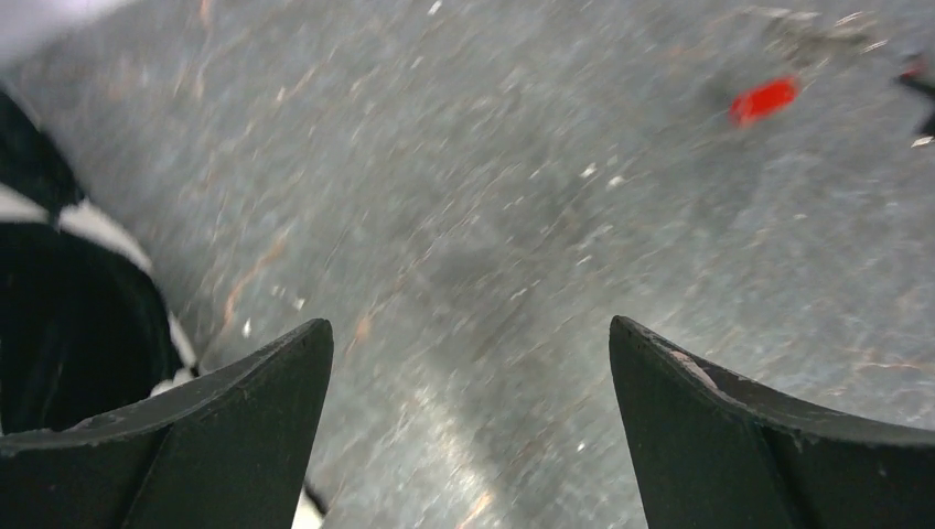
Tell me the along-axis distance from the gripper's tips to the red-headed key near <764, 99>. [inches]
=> 11.5 in.
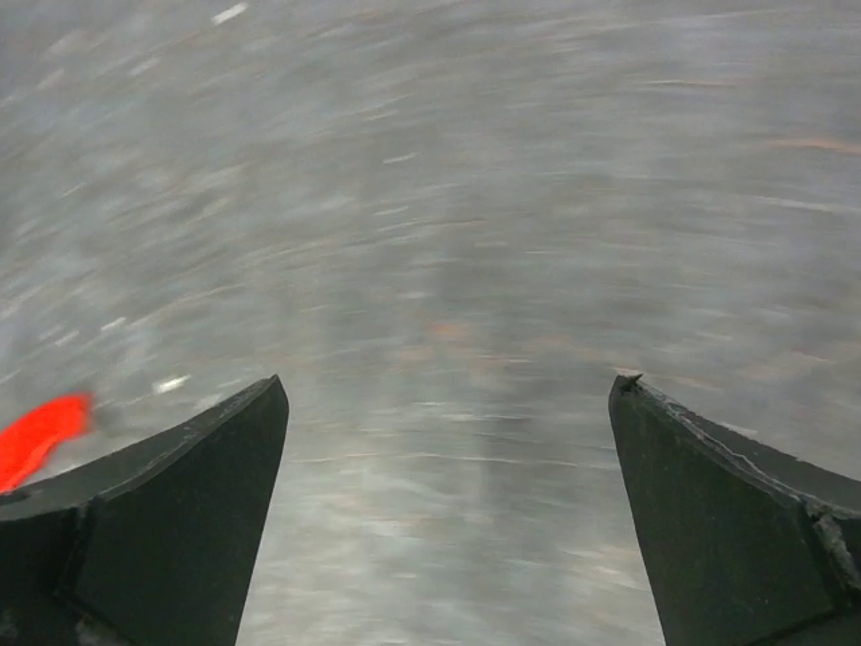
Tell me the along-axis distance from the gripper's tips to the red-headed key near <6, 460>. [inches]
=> 1.7 in.
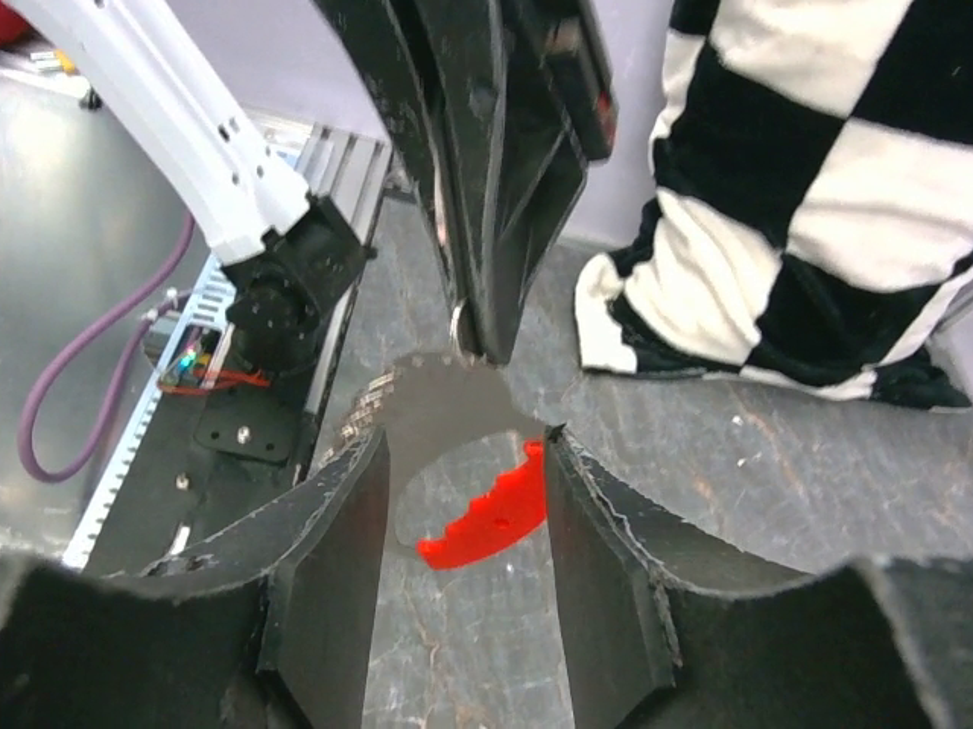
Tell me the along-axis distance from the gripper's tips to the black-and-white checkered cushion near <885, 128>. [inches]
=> 12.8 in.
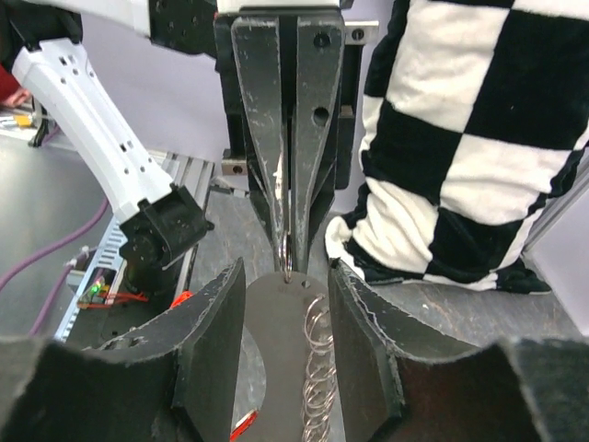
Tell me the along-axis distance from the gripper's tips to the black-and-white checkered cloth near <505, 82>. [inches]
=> 13.5 in.
